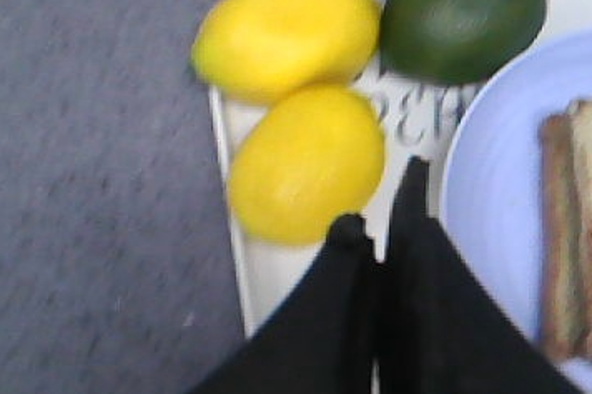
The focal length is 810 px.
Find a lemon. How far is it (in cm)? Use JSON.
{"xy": [300, 25], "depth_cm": 34.4}
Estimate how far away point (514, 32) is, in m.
0.370
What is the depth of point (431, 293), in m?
0.094
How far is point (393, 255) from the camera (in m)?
0.119
